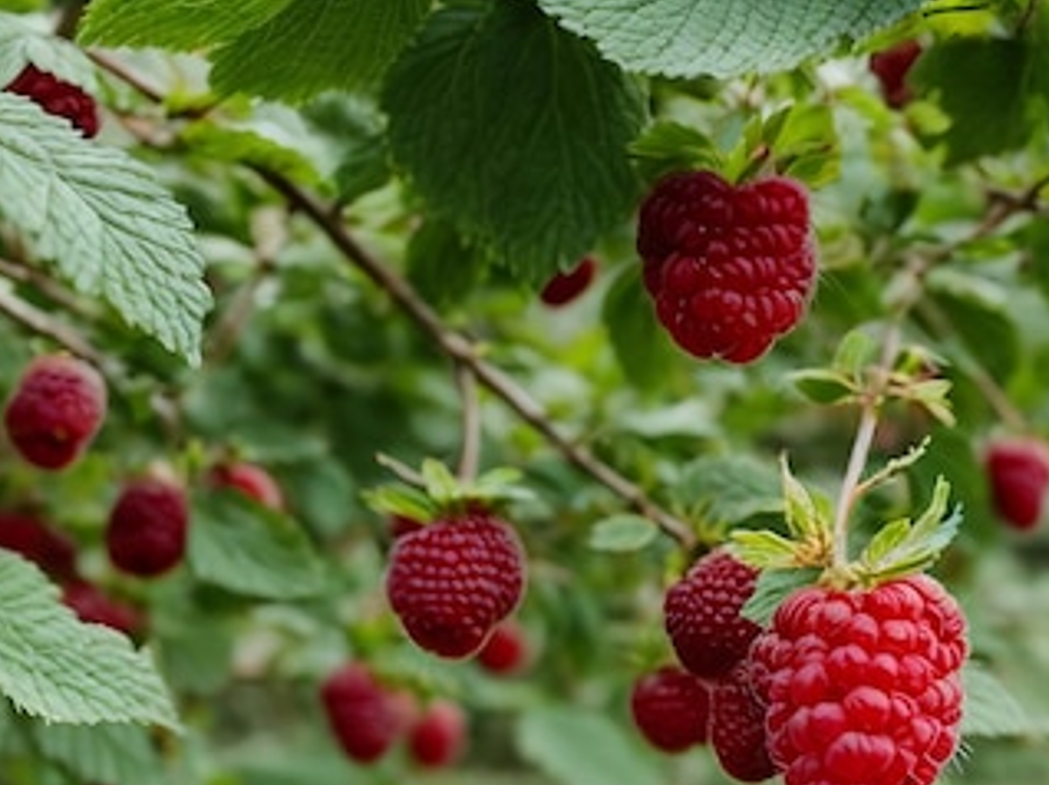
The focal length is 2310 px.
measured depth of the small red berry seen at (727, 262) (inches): 9.6
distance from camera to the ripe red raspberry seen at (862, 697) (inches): 8.2
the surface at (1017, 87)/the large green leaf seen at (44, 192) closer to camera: large green leaf seen at (44, 192)
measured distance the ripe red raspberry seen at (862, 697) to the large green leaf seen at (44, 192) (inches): 3.5
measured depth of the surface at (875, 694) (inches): 8.3
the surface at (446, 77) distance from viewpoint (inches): 10.0
